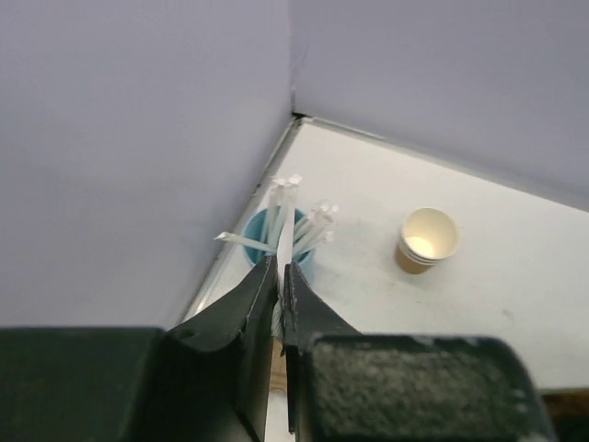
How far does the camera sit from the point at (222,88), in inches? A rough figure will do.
Roughly 20 in from the viewpoint.
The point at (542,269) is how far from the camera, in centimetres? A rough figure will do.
About 64 cm from the camera.
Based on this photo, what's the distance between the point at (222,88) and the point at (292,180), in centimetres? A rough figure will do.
approx 17 cm
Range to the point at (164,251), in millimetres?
521 mm.
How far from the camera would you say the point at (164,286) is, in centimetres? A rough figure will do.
Looks like 56 cm.
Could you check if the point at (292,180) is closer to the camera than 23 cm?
No.
